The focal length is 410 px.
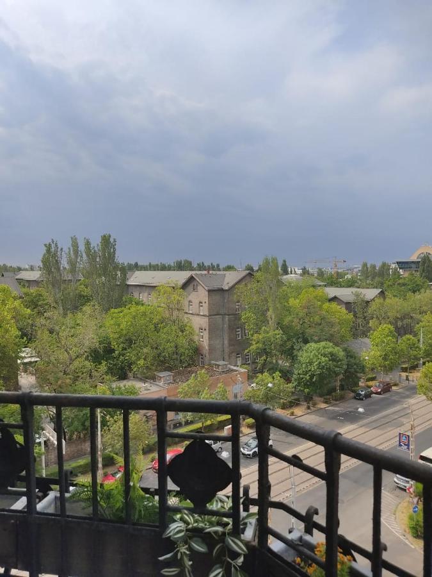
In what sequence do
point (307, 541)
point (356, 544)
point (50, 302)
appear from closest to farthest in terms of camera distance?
point (356, 544) < point (307, 541) < point (50, 302)

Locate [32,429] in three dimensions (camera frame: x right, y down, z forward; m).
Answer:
(-1.25, 0.96, 2.79)

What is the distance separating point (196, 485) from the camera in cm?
255

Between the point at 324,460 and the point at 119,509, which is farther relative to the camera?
the point at 119,509

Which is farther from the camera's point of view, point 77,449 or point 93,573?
point 77,449

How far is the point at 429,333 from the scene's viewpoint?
109 ft

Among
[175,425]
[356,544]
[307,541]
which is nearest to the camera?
[356,544]

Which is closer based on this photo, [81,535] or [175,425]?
[81,535]

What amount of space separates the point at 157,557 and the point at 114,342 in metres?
25.0

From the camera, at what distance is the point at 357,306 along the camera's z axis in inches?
1688

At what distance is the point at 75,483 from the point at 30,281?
5861cm

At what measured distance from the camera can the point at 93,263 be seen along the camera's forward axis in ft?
122

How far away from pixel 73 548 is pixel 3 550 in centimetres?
52

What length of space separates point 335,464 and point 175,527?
1.08 metres

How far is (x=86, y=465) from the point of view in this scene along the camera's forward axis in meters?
17.4

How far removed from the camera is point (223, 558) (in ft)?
7.70

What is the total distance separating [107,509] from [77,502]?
31 cm

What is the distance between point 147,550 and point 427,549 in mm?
1678

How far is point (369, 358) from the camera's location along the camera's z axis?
1164 inches

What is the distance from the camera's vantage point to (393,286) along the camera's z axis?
203ft

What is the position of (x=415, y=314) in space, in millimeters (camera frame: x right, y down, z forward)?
(19986, 2603, 41219)

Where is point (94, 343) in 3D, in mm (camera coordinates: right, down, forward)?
(-7086, 3226, 23922)

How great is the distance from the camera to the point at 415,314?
135ft
